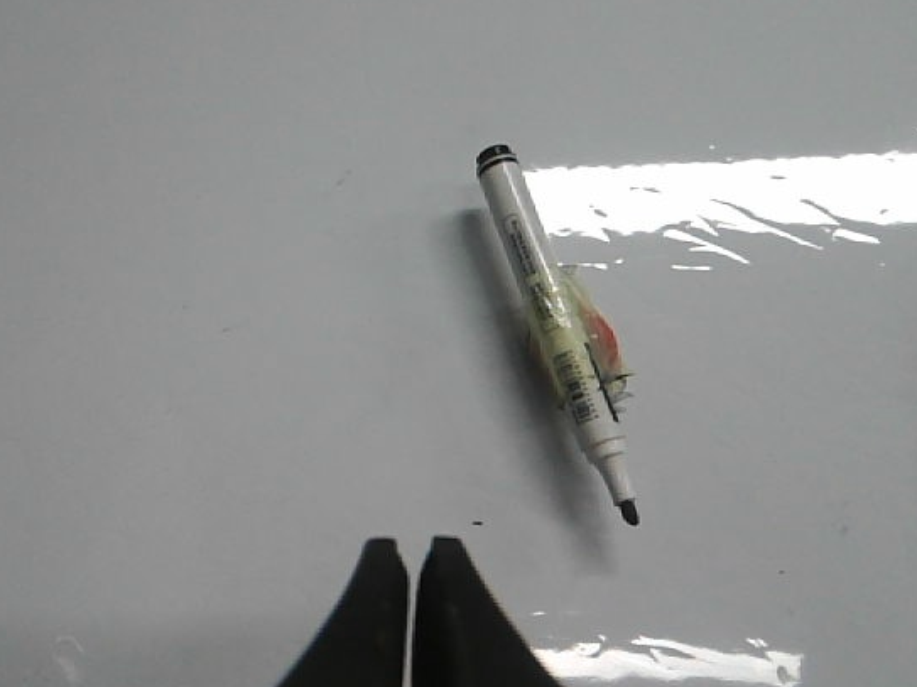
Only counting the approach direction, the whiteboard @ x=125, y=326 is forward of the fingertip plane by 18.4 cm.
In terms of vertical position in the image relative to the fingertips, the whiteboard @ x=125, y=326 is further up.
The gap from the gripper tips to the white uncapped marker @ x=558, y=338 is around 16.3 cm.
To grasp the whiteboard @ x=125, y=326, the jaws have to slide left.
